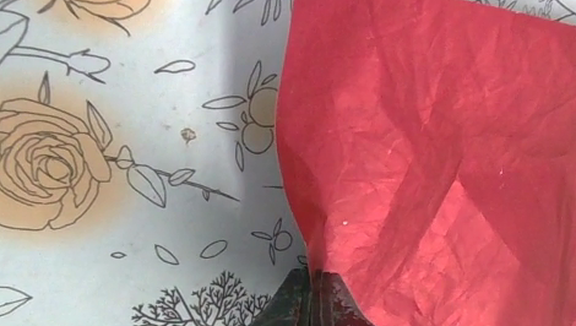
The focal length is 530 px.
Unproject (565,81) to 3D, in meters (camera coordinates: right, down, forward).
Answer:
(0.097, -0.029, 0.181)

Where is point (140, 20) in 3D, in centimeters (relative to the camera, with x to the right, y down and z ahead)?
(-2.9, -2.8, 11.1)

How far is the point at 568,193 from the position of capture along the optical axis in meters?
0.205

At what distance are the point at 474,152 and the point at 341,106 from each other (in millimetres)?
60

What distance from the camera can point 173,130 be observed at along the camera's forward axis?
12.0cm

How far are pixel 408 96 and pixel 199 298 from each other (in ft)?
0.260

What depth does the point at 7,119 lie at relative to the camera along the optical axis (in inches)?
4.07

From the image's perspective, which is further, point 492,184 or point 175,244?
point 492,184

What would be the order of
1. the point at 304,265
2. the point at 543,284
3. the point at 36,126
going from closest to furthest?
the point at 36,126 → the point at 304,265 → the point at 543,284

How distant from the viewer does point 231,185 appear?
0.428ft

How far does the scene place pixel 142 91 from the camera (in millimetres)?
115

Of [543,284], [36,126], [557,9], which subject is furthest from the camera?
[543,284]

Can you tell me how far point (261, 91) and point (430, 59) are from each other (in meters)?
0.053

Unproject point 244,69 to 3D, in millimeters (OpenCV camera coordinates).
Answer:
(-10, -21, 125)

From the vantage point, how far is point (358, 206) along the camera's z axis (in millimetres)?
148

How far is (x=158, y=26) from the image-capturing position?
113mm

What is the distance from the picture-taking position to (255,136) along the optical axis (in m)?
0.131

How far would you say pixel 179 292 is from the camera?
130mm

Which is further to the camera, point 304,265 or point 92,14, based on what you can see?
point 304,265

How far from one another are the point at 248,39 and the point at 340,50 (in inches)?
0.96

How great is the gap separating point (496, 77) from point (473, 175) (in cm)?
3.3

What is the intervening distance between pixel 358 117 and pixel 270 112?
2.5 centimetres

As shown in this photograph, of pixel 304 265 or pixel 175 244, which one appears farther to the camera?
pixel 304 265
